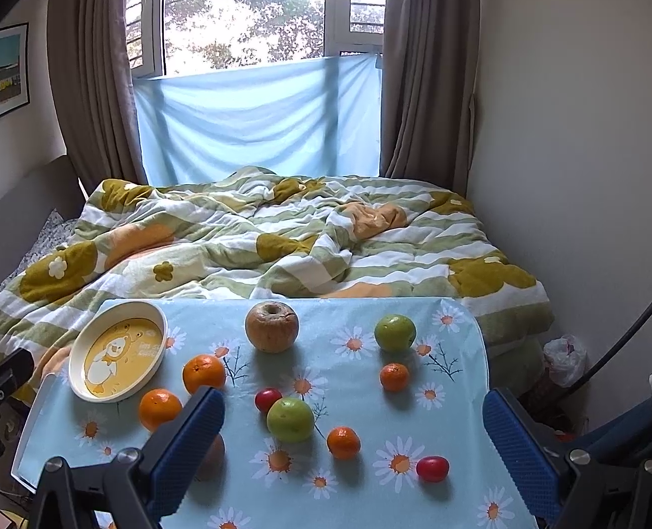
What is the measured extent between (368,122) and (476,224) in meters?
0.860

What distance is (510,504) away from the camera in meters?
0.211

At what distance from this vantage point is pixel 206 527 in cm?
21.6

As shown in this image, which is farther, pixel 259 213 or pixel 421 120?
pixel 421 120

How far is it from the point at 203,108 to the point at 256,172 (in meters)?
0.513

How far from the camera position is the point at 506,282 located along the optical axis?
0.627m

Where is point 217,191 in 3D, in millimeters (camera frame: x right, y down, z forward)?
(-483, -334, 1296)

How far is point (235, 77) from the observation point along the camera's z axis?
1.325 metres

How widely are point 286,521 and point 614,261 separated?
87.9cm

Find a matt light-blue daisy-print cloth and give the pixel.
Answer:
[300, 508]

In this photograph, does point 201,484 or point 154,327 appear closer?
point 201,484

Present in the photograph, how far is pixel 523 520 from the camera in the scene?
19.0 centimetres

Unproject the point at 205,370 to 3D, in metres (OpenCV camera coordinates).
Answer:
(-0.150, 0.125, 0.340)

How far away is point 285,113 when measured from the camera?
1.461 metres

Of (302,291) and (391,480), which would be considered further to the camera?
(302,291)

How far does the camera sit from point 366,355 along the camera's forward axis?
0.407m

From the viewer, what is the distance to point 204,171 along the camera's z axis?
158.6cm
